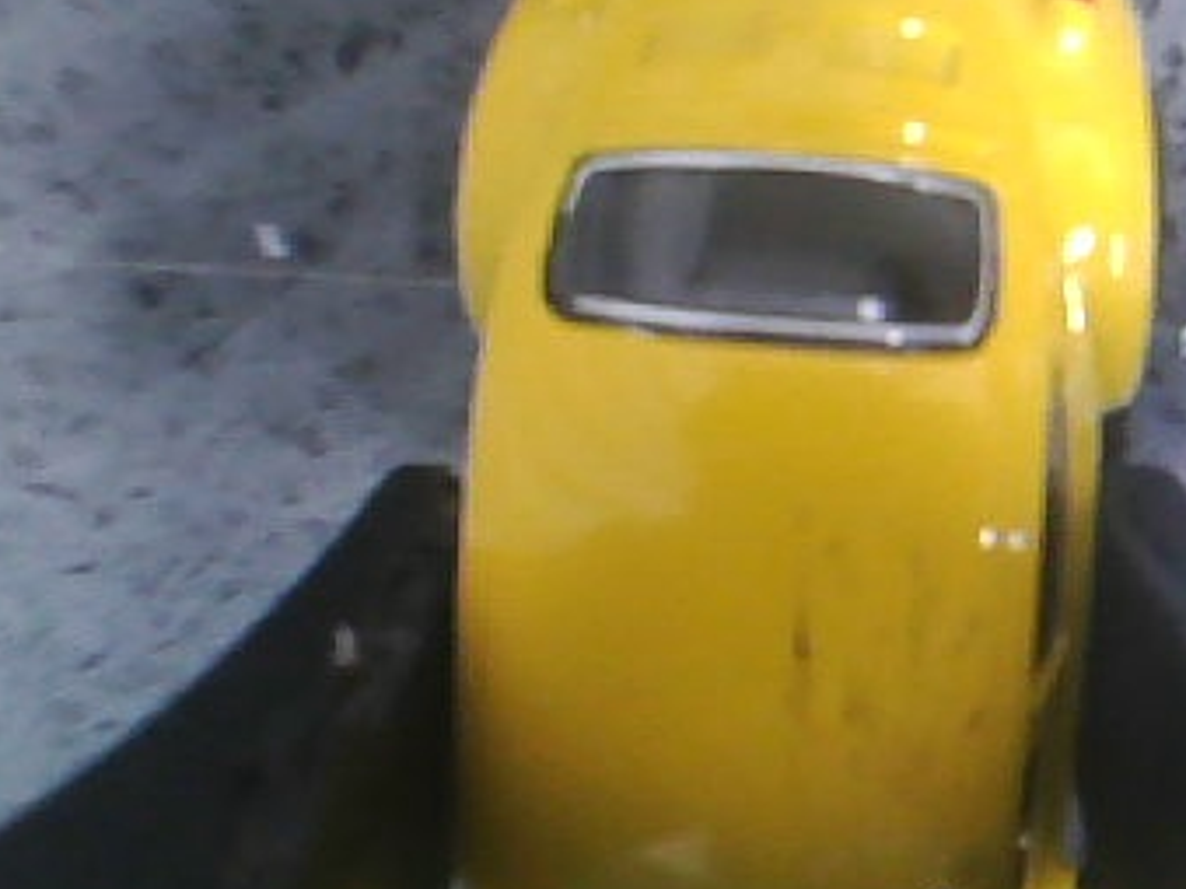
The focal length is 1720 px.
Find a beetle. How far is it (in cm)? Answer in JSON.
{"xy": [774, 92], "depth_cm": 10.1}
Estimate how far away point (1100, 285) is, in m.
0.105
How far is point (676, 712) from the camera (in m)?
0.095
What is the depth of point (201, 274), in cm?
14.2
